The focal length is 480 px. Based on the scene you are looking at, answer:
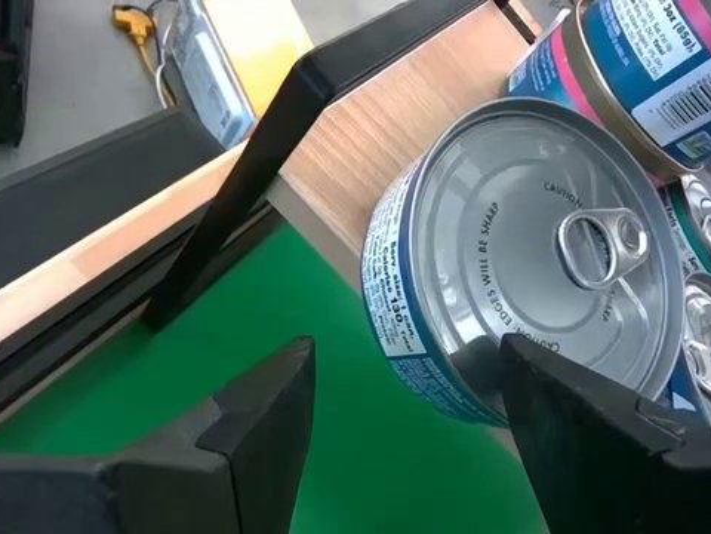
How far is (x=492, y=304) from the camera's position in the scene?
0.365 feet

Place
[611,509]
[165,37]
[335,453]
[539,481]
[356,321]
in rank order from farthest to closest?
[165,37] > [356,321] > [335,453] > [539,481] > [611,509]

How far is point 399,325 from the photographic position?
4.28 inches

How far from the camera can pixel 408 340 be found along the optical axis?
4.24 inches

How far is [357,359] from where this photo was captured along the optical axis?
0.977ft

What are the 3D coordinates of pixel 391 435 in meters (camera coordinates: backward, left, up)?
(-0.288, -0.022, -0.102)

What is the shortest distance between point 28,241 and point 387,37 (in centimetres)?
56.0

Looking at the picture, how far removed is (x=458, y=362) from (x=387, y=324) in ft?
0.062

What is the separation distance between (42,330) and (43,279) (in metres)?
0.032

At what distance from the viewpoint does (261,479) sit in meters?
0.068

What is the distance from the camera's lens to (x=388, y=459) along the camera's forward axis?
28.1 cm

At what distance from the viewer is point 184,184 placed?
0.282m

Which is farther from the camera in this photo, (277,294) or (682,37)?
(277,294)

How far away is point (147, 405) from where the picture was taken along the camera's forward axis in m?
0.226

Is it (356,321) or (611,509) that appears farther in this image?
(356,321)

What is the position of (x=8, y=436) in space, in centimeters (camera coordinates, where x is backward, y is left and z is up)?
(-19.6, 14.1, -6.9)
